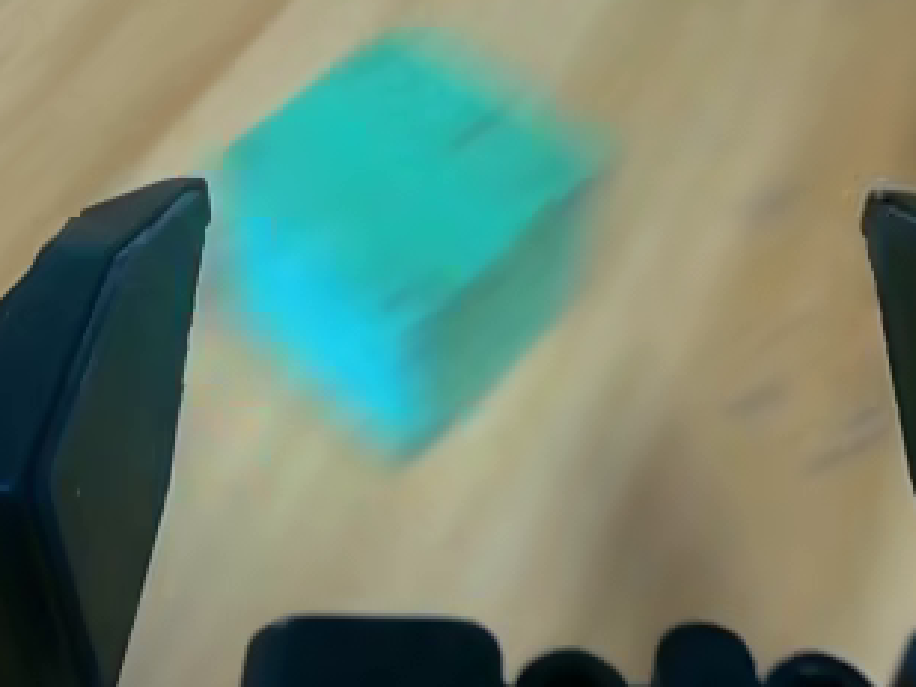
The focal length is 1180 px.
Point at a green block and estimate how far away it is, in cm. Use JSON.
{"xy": [405, 236], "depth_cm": 15.5}
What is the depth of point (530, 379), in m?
0.189
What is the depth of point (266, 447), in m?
0.177
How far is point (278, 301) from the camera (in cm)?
16.9
